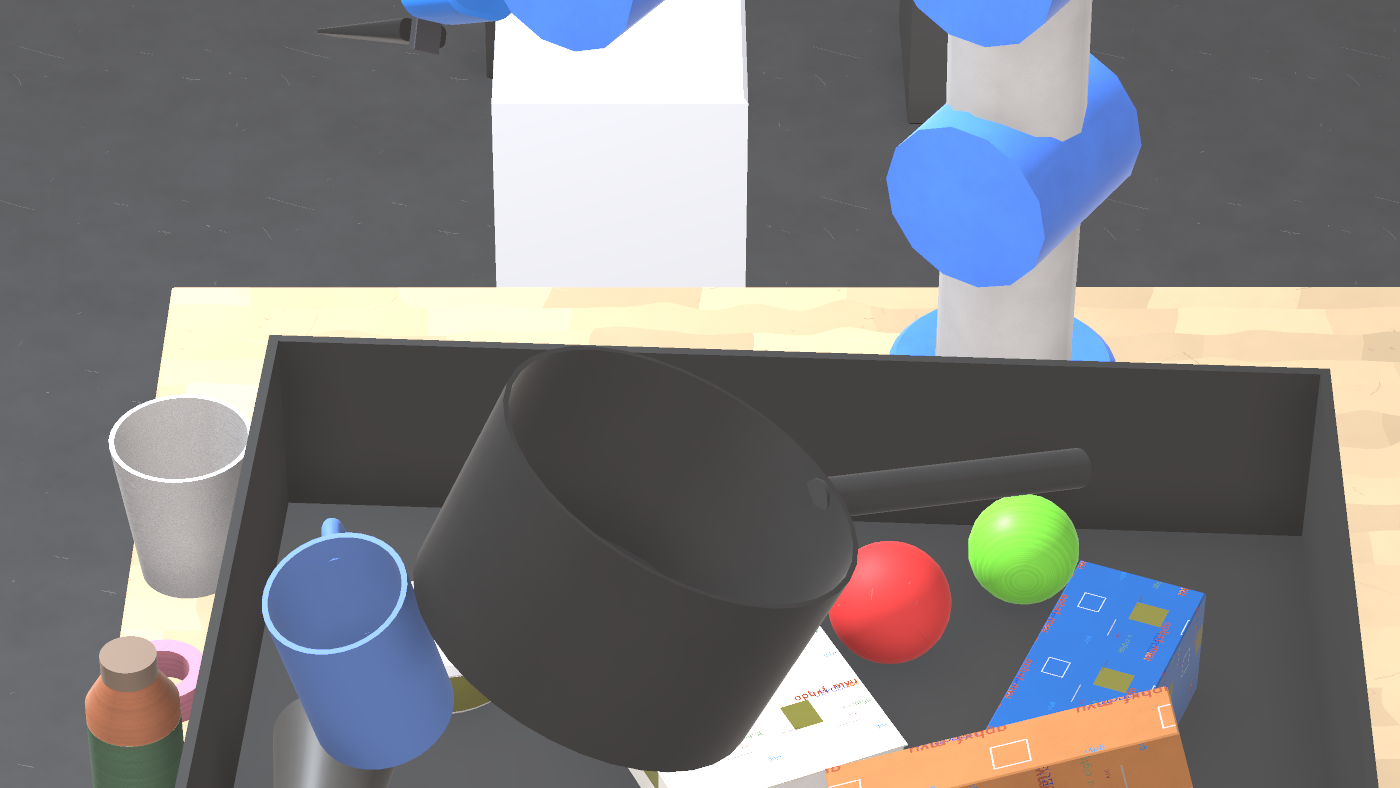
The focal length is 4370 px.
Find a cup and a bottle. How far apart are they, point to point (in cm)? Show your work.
Cup: pixel (180, 487), depth ≈ 241.9 cm
Bottle: pixel (133, 719), depth ≈ 228.2 cm
Difference across the image ≈ 11.9 cm
Depth difference = 241.9 - 228.2 = 13.7 cm
Total distance = √(difference across the image² + depth difference²) = √(11.9² + 13.7²) = 18.1 cm
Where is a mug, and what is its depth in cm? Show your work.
Position in the image: (370, 678)
Edge pixels: (311, 541), (409, 760)
Size in pixels = √((409 - 311)² + (760 - 541)²) = 240 px
True size ≈ 12.7 cm
Distance from the camera = focal length · true size / size in pixels = 4370 · 12.7 / 240 = 231.2 cm
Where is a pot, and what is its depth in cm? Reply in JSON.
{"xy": [678, 514], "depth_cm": 232.4}
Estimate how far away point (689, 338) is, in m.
2.683
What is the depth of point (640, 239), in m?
3.738
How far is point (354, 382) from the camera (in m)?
2.492
